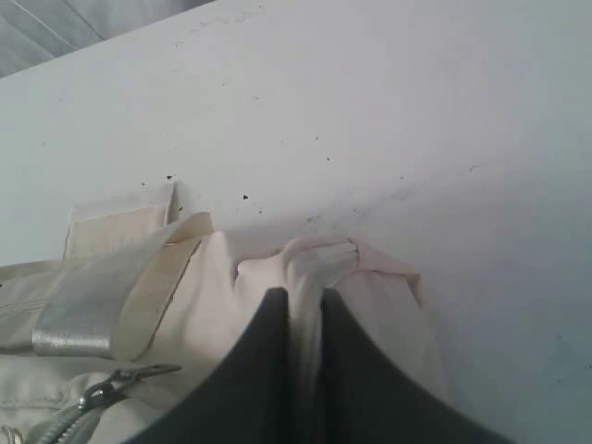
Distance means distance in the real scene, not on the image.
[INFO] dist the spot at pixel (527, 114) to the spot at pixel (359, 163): 5.1 inches
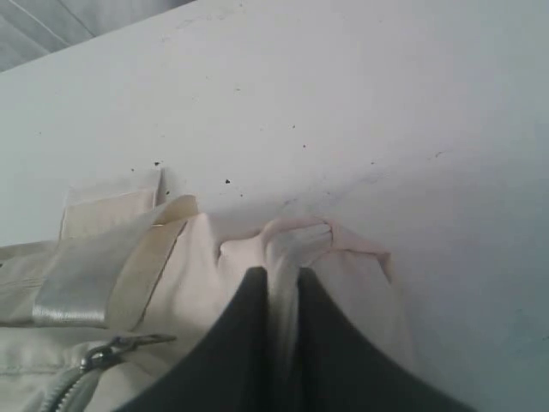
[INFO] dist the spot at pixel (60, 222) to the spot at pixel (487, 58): 17.1 inches
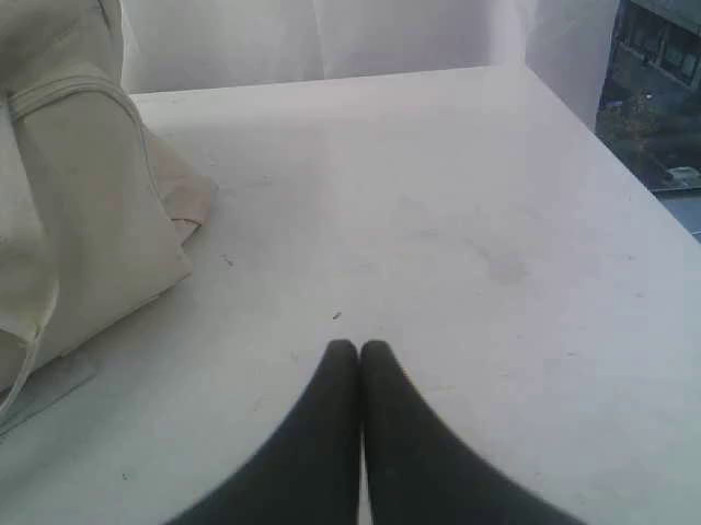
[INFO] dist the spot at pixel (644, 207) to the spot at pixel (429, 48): 16.4 inches
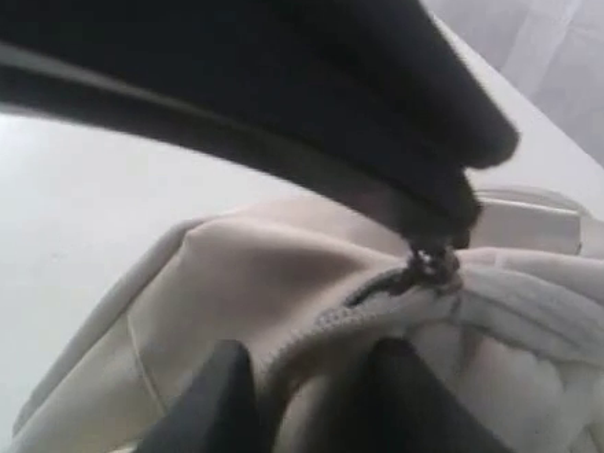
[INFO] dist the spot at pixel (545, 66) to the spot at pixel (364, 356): 30.9 inches
